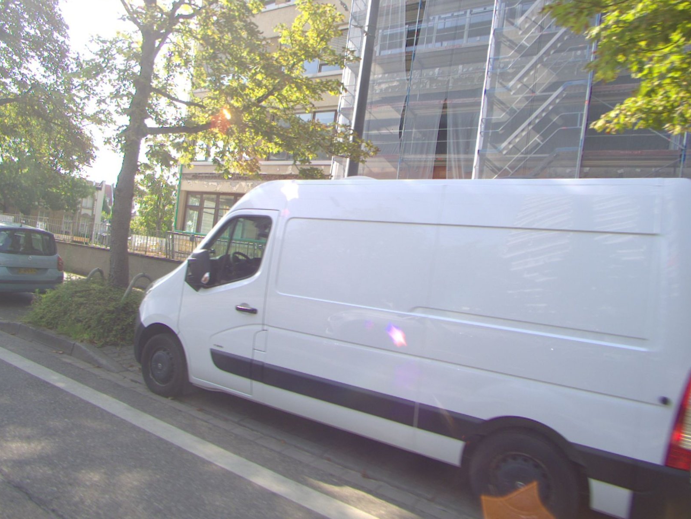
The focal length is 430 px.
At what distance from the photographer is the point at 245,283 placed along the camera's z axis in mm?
4104

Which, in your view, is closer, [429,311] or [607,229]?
[607,229]

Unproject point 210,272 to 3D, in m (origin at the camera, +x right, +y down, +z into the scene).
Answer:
(-1.42, 0.13, 4.39)

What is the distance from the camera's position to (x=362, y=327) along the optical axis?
3.52 meters

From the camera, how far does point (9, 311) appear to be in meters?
7.55

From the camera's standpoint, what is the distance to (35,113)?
11.4 meters

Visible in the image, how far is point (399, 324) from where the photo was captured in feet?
11.1

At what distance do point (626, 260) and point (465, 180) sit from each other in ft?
3.92

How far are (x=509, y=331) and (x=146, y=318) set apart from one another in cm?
378

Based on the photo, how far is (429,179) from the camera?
137 inches

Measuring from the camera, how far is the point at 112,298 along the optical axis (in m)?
6.52

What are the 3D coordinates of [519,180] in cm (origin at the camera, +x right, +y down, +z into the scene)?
(128, -56, 323)

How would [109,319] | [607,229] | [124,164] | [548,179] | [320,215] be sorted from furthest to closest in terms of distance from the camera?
[124,164], [109,319], [320,215], [548,179], [607,229]

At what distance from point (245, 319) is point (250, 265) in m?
0.51

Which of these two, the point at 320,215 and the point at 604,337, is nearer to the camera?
the point at 604,337

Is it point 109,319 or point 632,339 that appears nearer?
point 632,339

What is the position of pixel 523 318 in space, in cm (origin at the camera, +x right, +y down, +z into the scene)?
(124, 40, 303)

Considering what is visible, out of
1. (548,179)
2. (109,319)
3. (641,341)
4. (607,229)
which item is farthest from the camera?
(109,319)

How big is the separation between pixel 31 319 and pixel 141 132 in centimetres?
331

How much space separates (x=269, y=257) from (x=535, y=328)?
232 cm

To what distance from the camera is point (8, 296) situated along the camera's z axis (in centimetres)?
889

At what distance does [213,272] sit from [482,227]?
8.81ft

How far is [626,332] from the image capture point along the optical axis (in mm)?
2769
